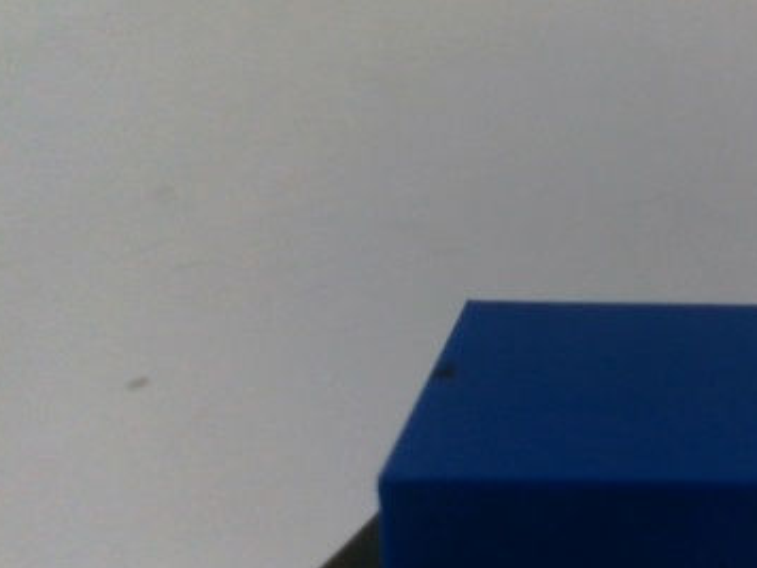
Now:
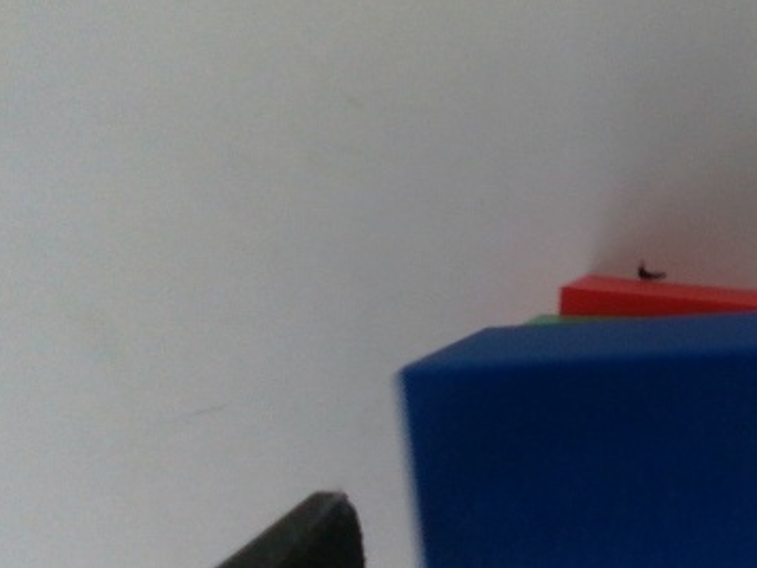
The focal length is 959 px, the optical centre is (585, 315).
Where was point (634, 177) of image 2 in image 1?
out of view
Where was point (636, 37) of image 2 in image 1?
out of view
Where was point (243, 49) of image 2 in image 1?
out of view
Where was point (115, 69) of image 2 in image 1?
out of view
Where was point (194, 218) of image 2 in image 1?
out of view
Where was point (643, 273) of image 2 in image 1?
out of view
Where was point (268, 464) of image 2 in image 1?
out of view
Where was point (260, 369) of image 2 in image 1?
out of view
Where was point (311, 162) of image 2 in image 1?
out of view
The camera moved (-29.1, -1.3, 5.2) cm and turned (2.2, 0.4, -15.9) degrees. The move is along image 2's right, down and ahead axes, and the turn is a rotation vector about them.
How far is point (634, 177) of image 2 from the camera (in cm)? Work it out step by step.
Match in image 1: out of view, so can't triangulate
Depth by eye ≈ 26.0 cm
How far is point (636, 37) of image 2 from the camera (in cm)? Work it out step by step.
Match in image 1: out of view, so can't triangulate
Depth by eye ≈ 25.7 cm
